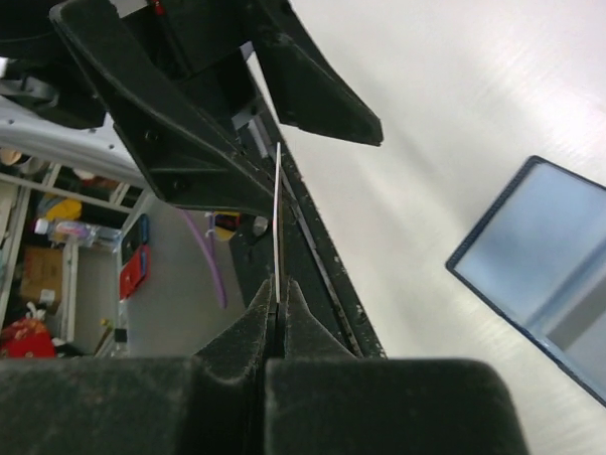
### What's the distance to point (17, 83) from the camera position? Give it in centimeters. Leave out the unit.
27.0

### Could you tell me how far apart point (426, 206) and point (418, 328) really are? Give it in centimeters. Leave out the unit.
10.3

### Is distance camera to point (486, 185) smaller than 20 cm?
no

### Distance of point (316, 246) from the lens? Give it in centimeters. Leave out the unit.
43.6

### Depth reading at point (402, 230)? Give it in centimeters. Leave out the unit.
35.4

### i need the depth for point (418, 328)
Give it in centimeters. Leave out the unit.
31.9

